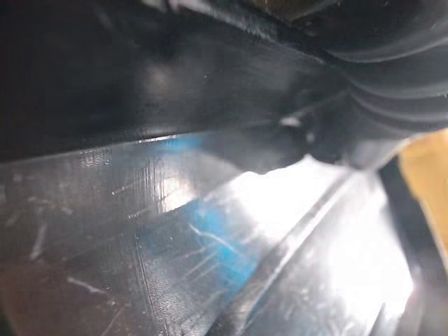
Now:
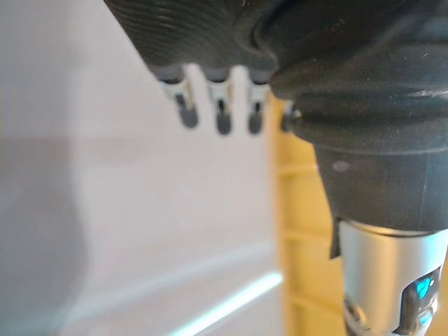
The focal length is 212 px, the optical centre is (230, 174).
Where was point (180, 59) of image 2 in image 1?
moved
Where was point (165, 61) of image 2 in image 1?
moved
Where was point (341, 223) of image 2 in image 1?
on the gripper
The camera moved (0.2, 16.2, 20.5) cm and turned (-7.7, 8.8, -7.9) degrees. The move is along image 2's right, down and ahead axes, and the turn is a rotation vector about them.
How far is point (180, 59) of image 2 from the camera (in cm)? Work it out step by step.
Same point in image 1: it moved, so can't triangulate
Depth ≈ 8.5 cm
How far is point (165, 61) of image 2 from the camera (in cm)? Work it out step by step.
Same point in image 1: it moved, so can't triangulate
Depth ≈ 8.6 cm
